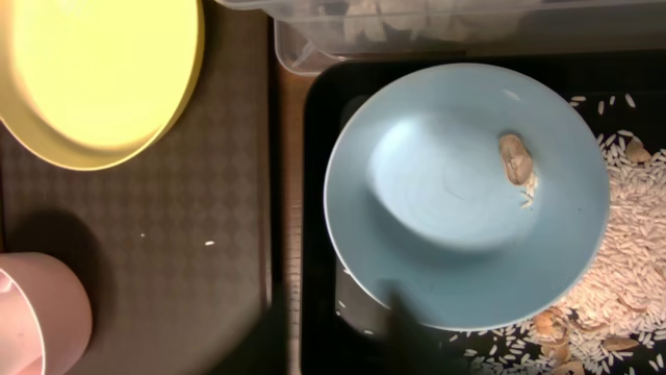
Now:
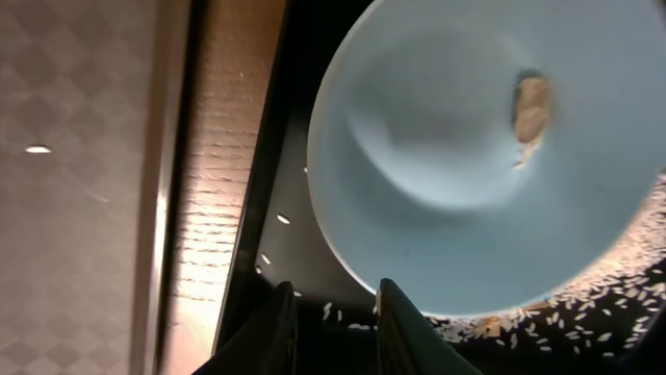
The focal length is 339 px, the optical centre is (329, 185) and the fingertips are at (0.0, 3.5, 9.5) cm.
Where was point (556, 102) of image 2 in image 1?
[534, 149]
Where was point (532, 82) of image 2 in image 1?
[508, 138]
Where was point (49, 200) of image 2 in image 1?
[215, 272]
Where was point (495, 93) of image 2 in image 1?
[485, 151]
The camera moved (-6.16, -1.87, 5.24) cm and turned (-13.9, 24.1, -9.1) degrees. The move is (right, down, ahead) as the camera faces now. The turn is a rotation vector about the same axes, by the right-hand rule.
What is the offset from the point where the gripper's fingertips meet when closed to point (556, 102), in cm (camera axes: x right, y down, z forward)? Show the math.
In image 1: (534, 149)
Lens distortion: small
Corrected for the turn = (534, 149) rotated by (13.9, -24.1, 9.1) degrees = (384, 93)
Disparity in x = 384 − 556 = -172 px
Pixels from centre = 384 − 329 = 55 px
Depth = (focal length × move right − pixels from centre × move ahead) ÷ disparity = (339 × (-6.16) − 55 × 5.24) ÷ (-172) = (-2088.24 − 288.2) ÷ (-172) = -2376.44 ÷ (-172) = 13.8 cm
Right of the camera = (x − centre x) × depth ÷ focal length = (556 − 329) × 13.8 ÷ 339 = 9.2 cm
Down from the camera = (y − centre y) × depth ÷ focal length = (102 − 185) × 13.8 ÷ 339 = -3.4 cm
From the fingertips = (right, down, depth) − fingertips = (9.2, -3.4, 13.8) − (0.0, 3.5, 9.5) = (9.2, -6.9, 4.3) cm
Between the fingers? no
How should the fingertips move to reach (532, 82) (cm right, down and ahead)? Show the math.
In image 1: (508, 138)
Lens distortion: small
Corrected for the turn = (508, 138) rotated by (13.9, -24.1, 9.1) degrees = (367, 77)
Disparity in x = 367 − 532 = -165 px
Pixels from centre = 367 − 329 = 38 px
Depth = (focal length × move right − pixels from centre × move ahead) ÷ disparity = (339 × (-6.16) − 38 × 5.24) ÷ (-165) = (-2088.24 − 199.12) ÷ (-165) = -2287.36 ÷ (-165) = 13.9 cm
Right of the camera = (x − centre x) × depth ÷ focal length = (532 − 329) × 13.9 ÷ 339 = 8.3 cm
Down from the camera = (y − centre y) × depth ÷ focal length = (82 − 185) × 13.9 ÷ 339 = -4.2 cm
From the fingertips = (right, down, depth) − fingertips = (8.3, -4.2, 13.9) − (0.0, 3.5, 9.5) = (8.3, -7.7, 4.4) cm
Between the fingers? no
